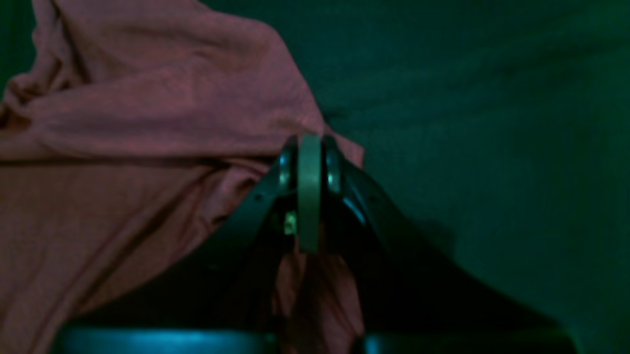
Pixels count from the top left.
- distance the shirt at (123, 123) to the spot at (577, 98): 240mm
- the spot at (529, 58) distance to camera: 139mm
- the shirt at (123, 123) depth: 148mm
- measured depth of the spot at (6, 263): 156mm
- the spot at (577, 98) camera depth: 135mm
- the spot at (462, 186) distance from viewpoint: 140mm
